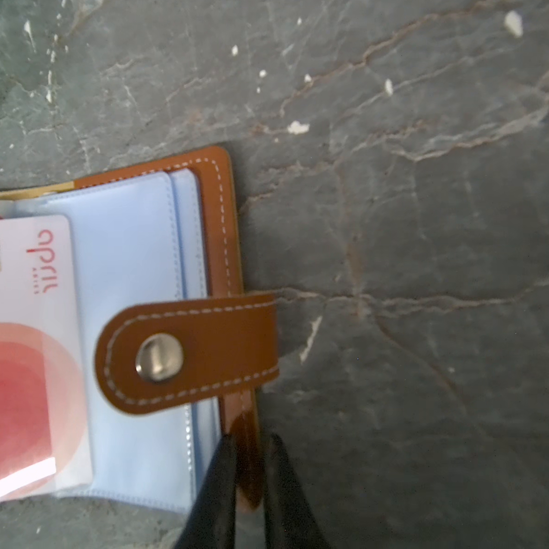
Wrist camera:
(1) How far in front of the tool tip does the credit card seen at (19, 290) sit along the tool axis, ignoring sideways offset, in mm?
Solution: ~27 millimeters
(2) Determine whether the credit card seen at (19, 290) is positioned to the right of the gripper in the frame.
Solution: no
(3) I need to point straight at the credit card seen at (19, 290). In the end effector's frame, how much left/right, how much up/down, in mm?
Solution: left by 74 millimeters / up by 37 millimeters
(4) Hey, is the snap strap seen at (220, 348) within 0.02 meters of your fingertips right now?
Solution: no
